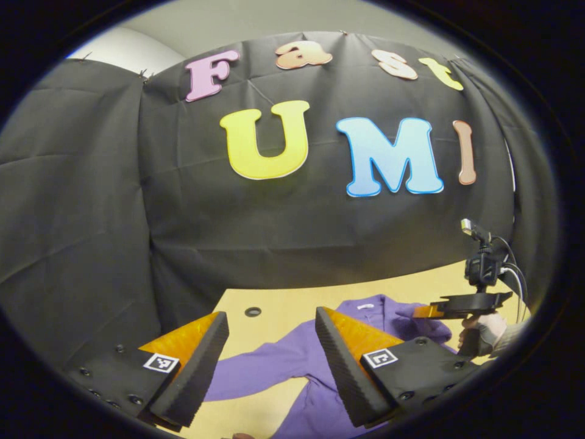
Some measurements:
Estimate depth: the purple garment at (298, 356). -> 39.0 centimeters.
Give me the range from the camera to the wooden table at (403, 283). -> 66.5 centimeters.
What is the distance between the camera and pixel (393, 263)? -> 68.4 centimeters.
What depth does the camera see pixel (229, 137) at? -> 68.0 centimeters.
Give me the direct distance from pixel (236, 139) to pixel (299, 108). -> 28.3 centimeters.
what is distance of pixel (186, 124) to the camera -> 70.6 centimeters.
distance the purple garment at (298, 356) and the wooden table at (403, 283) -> 52.4 centimeters.
